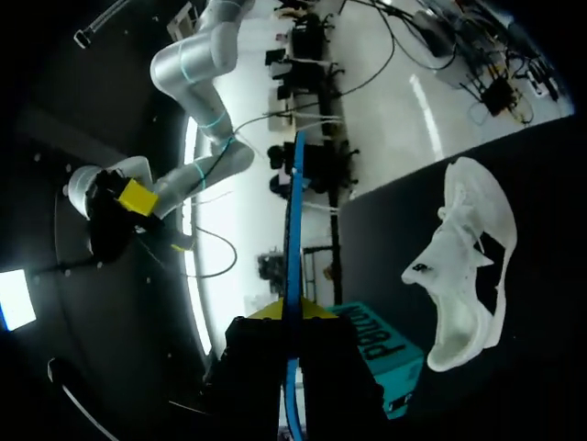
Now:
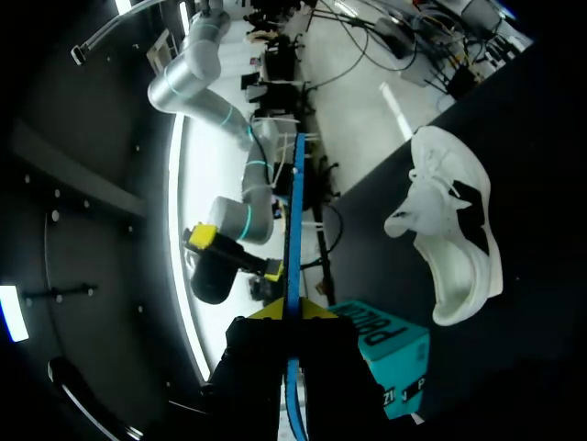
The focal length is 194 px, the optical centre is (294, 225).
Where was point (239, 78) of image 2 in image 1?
[264, 54]
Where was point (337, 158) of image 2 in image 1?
[358, 145]
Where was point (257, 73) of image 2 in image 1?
[283, 50]
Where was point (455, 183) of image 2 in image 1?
[483, 235]
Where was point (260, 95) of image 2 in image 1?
[284, 72]
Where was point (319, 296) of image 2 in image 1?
[326, 281]
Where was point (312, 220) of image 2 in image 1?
[327, 203]
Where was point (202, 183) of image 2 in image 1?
hidden
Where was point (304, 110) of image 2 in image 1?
[330, 92]
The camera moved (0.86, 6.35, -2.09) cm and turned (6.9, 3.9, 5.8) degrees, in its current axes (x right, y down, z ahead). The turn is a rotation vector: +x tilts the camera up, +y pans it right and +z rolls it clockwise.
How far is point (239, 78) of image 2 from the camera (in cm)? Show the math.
Same point in image 1: (264, 54)
Lens distortion: too large to triangulate
Depth by eye: about 349.4 cm
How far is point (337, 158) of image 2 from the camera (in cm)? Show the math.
Same point in image 1: (358, 145)
Lens distortion: too large to triangulate
Depth by eye: about 234.4 cm
